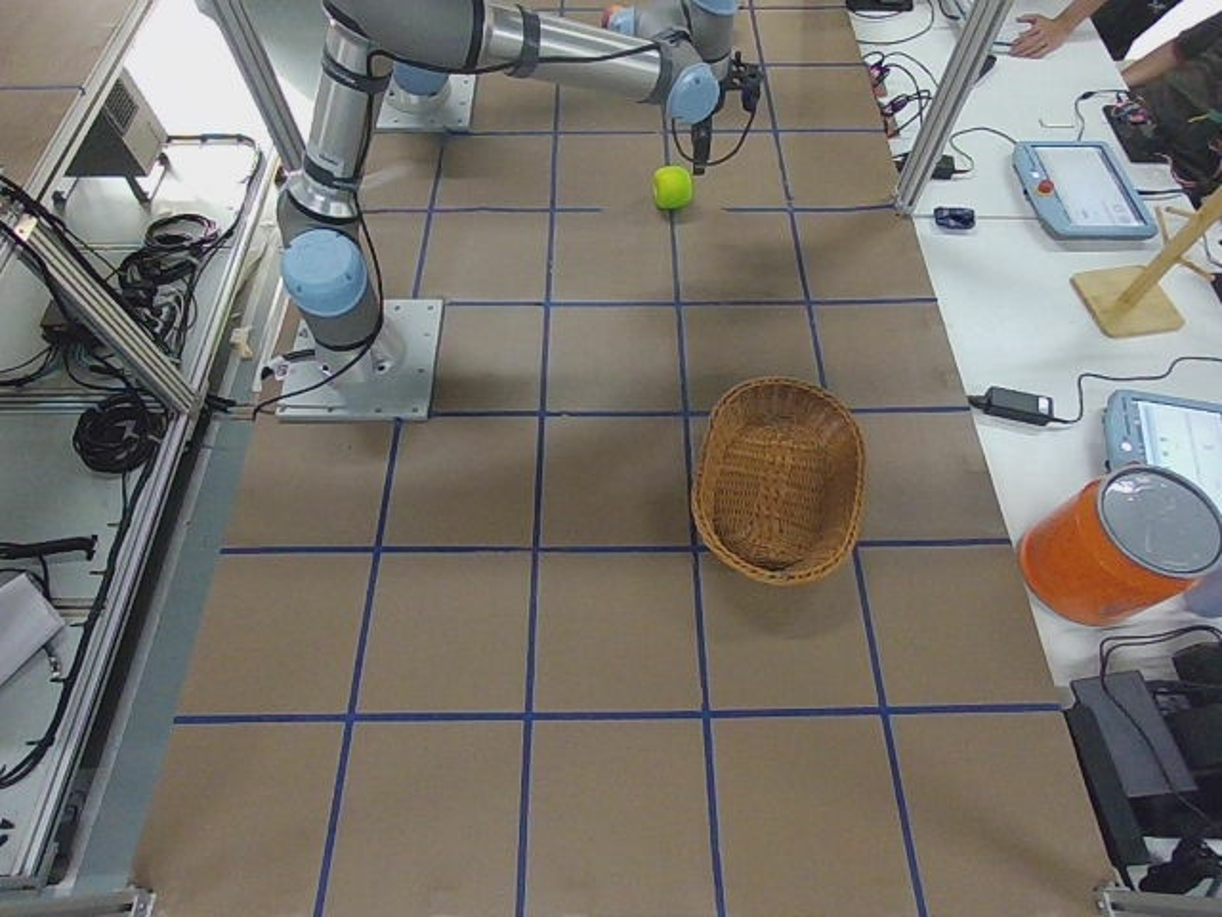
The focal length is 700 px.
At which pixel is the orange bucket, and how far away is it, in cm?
(1121, 543), 91.9 cm
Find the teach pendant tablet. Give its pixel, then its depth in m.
(1075, 190), 1.515 m
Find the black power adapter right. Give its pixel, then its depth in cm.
(1001, 402), 125.3 cm
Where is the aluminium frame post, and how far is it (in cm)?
(980, 39), 109.9 cm
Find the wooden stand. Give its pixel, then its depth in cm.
(1121, 302), 137.3 cm
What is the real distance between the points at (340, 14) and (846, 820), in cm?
117.8
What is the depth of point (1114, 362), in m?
1.320
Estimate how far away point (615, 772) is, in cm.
91.1
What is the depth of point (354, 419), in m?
1.176
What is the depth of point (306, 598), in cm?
102.9
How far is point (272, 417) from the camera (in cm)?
118.1
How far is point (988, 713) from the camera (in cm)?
94.1
